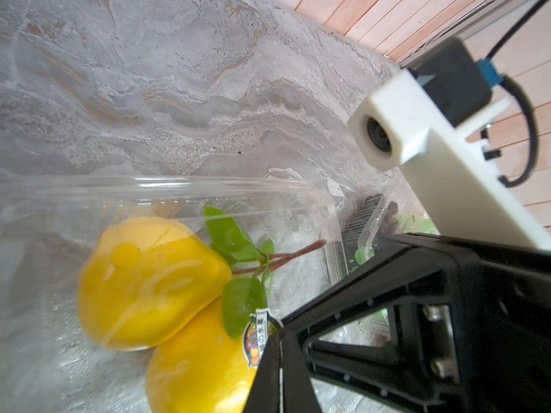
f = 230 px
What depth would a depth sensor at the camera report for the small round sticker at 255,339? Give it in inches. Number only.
4

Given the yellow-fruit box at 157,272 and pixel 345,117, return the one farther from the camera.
pixel 345,117

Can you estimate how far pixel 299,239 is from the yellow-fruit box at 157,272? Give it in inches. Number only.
6

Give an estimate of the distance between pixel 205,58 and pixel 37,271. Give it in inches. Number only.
7

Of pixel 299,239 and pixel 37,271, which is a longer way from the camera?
pixel 299,239

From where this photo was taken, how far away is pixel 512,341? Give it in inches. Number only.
3

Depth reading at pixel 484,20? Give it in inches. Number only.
19

